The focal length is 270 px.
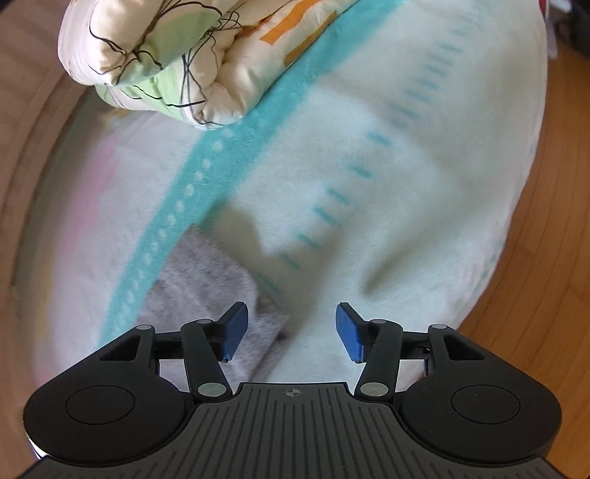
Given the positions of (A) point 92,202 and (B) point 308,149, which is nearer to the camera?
(B) point 308,149

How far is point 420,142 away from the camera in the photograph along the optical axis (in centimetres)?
18.2

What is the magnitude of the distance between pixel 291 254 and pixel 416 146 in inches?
5.01

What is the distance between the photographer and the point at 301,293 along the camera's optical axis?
19.8 cm

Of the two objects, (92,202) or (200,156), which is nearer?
(200,156)

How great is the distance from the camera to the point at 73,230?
0.47 meters

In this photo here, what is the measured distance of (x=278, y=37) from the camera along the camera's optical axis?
0.22 meters

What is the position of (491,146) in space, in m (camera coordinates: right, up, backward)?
(0.145, 0.083, -0.155)

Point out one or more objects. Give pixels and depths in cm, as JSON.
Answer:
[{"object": "bare blanket", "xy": [368, 165], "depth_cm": 19.6}]

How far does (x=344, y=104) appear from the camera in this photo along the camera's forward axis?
218mm

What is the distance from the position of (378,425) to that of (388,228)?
0.15 metres

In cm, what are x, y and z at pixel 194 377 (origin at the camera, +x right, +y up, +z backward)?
(-2.7, -3.1, -6.3)

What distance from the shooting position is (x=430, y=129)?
0.18 metres

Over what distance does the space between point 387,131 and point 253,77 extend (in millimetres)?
149

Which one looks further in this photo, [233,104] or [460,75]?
[233,104]

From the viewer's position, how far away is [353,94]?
0.22m

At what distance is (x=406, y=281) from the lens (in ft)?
0.55

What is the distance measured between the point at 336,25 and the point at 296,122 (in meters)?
0.16
